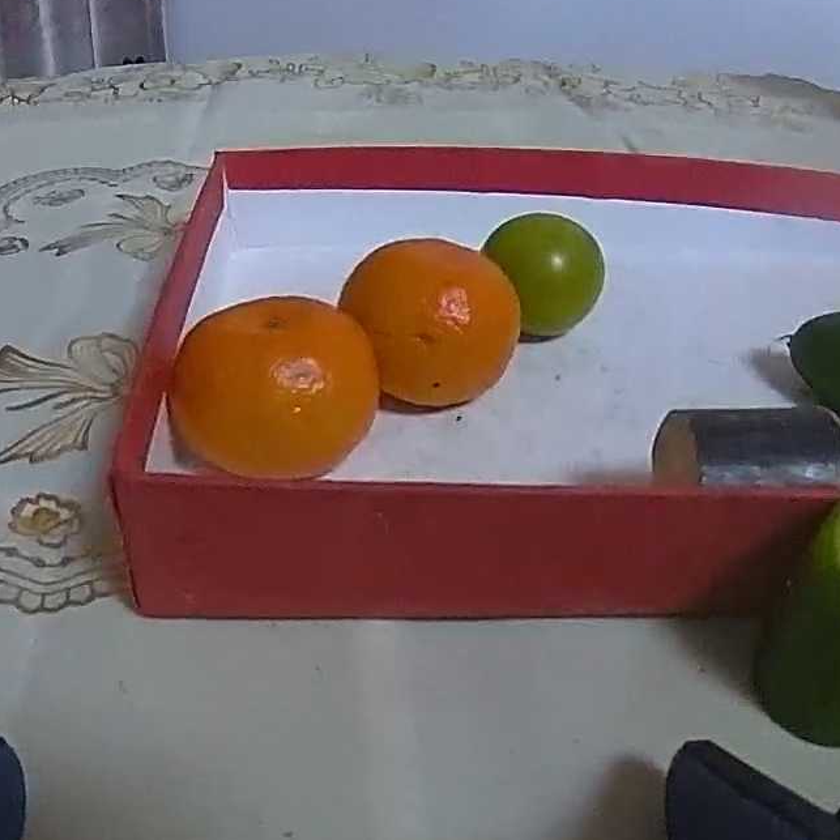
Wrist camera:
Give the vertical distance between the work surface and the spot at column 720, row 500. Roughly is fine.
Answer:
3 centimeters
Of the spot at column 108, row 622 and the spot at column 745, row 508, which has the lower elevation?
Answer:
The spot at column 108, row 622
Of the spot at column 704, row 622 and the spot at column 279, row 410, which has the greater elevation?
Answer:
The spot at column 279, row 410
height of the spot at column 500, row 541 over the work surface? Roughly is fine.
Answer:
2 centimeters
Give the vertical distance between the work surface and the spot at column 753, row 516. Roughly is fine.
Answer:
3 centimeters
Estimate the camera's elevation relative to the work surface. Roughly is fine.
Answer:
13 centimeters
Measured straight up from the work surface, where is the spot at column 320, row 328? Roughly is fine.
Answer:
3 centimeters
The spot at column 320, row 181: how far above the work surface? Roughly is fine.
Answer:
2 centimeters
